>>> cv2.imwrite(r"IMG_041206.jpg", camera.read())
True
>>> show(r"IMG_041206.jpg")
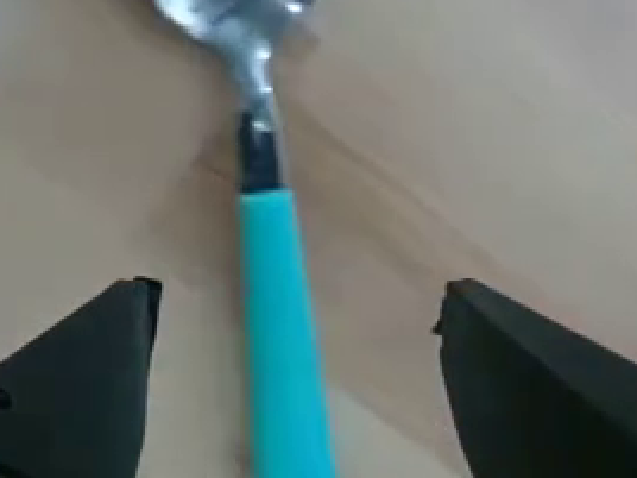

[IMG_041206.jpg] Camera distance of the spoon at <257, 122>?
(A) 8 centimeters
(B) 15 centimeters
(B)
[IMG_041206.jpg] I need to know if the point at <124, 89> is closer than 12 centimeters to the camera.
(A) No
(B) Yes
(A)
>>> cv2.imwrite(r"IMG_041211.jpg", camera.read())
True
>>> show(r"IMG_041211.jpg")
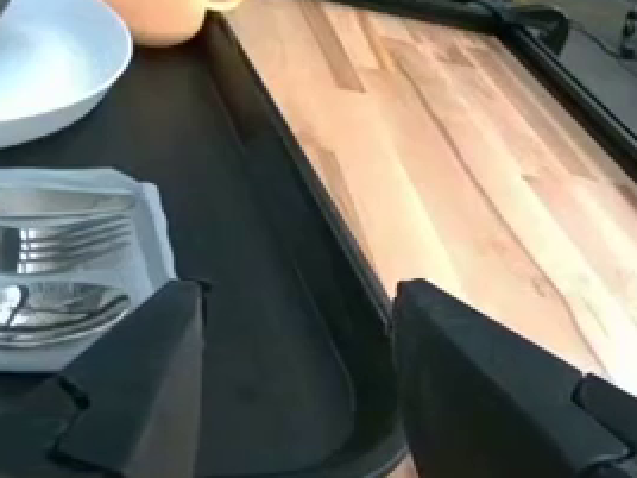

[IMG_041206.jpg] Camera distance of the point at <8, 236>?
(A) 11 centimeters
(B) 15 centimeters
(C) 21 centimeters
(B)
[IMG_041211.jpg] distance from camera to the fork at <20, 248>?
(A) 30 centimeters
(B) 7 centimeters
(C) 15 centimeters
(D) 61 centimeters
(A)
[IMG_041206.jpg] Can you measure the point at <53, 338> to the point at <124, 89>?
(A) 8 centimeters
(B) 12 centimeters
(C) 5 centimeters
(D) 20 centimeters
(A)
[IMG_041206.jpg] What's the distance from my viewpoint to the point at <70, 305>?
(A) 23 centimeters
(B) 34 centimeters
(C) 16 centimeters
(C)
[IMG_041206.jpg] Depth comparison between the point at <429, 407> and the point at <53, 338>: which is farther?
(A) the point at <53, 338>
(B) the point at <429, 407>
(B)
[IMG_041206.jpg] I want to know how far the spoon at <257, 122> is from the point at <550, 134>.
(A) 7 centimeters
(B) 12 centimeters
(A)
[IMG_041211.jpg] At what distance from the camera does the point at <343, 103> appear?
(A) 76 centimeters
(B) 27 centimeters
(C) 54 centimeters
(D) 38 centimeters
(C)
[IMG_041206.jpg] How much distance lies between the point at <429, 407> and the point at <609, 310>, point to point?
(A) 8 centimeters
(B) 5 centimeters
(B)
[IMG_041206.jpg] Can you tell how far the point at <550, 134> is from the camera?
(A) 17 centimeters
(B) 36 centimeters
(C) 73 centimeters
(A)
